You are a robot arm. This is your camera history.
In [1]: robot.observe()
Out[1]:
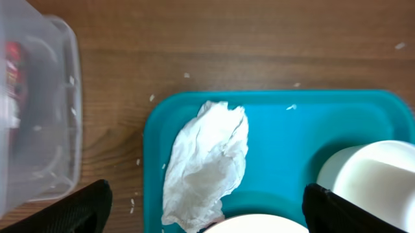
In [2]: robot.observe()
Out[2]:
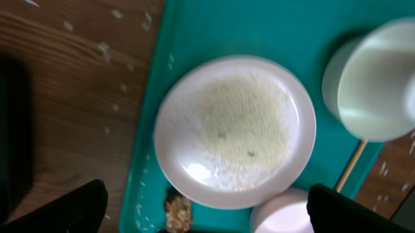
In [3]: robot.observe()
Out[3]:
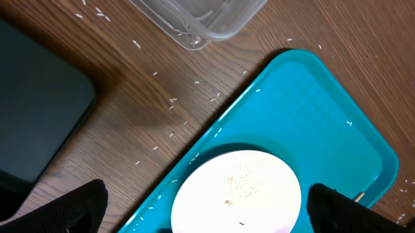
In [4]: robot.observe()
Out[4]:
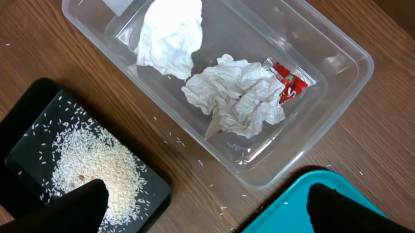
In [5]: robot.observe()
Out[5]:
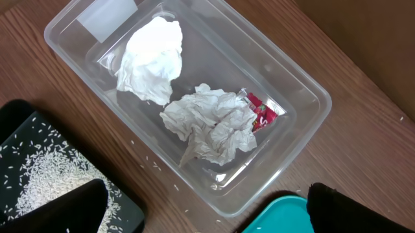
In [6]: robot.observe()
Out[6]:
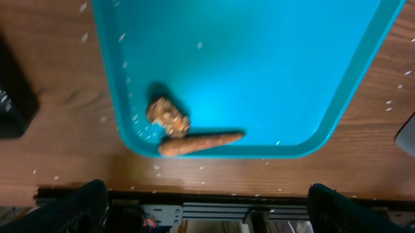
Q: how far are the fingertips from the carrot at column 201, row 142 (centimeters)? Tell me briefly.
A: About 20 centimeters.
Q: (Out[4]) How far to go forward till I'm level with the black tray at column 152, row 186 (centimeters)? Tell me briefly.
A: About 17 centimeters, forward only.
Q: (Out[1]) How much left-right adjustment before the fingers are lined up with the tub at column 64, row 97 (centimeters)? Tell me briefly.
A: 15 centimeters left, approximately.
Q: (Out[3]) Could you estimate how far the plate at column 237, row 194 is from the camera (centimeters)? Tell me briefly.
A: About 29 centimeters.
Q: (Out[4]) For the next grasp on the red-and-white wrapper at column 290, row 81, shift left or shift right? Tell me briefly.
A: Should be right.
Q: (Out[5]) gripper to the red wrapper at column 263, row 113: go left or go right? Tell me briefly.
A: Right for the red wrapper at column 263, row 113.
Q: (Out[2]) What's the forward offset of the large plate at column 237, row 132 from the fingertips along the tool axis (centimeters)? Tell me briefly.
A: Close to 14 centimeters.
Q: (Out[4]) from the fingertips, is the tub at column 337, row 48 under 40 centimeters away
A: Yes
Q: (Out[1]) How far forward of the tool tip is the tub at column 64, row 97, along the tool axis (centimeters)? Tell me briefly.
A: Close to 14 centimeters.
